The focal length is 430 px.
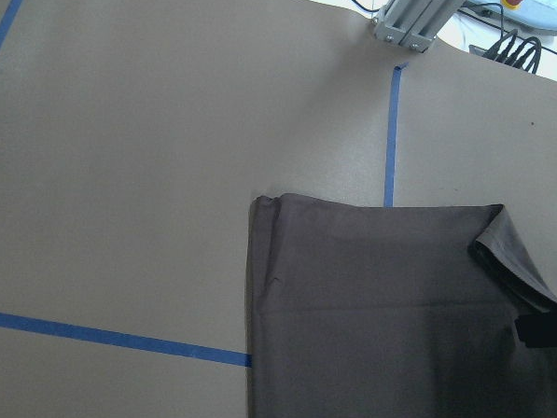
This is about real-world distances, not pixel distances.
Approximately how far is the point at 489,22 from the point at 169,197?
62.4 centimetres

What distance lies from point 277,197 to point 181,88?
14.5 centimetres

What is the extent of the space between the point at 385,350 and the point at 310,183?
172 millimetres

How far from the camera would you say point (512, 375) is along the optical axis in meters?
0.415

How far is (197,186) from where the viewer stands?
1.319 feet

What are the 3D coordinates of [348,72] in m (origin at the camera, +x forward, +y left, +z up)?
(0.490, -0.078, 0.153)

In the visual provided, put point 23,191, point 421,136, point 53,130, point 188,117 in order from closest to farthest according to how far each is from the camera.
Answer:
point 23,191 → point 53,130 → point 188,117 → point 421,136

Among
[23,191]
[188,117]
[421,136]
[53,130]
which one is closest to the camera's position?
[23,191]

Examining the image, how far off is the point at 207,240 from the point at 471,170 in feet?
1.003

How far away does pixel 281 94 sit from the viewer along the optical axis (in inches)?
18.04

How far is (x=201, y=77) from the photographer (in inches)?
17.35

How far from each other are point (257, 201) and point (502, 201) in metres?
0.280

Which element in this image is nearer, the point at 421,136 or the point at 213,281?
the point at 213,281

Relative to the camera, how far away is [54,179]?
37.2 centimetres

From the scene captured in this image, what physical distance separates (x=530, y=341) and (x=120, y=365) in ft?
1.210

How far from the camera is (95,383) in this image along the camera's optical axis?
329 millimetres

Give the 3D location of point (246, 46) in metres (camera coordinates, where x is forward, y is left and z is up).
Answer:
(0.467, 0.034, 0.175)

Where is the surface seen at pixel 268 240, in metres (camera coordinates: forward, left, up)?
(0.399, 0.009, -0.029)

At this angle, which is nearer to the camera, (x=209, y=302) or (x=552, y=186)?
(x=209, y=302)

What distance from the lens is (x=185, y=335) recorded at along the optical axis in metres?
0.356

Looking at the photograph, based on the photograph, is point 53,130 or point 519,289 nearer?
point 53,130

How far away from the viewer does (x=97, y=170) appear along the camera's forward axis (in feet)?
1.258

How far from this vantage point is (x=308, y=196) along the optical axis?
42.4 centimetres
